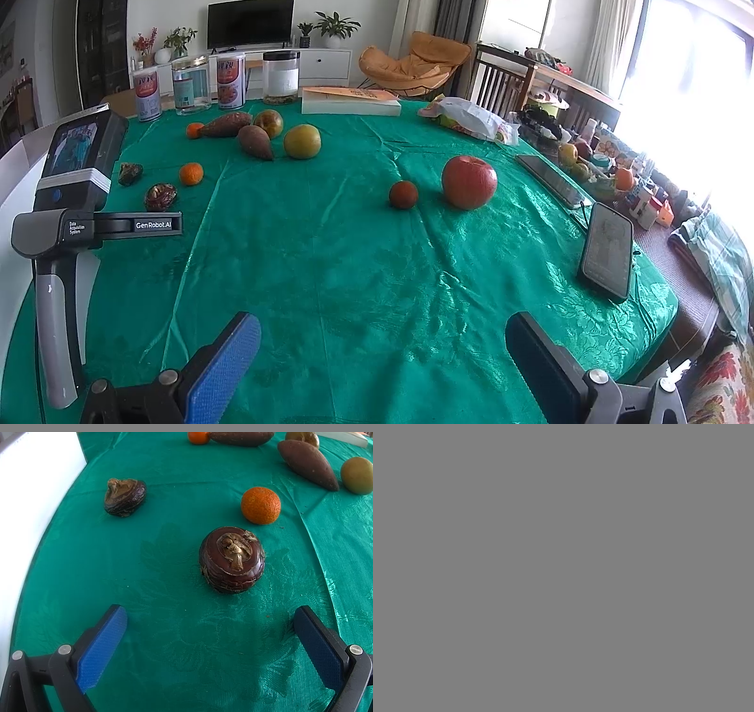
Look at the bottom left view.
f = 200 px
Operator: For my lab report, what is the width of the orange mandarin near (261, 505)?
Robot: About 3.2 centimetres.
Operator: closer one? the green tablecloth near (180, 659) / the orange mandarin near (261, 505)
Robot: The green tablecloth.
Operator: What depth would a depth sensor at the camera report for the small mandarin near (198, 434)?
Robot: About 23.4 centimetres.
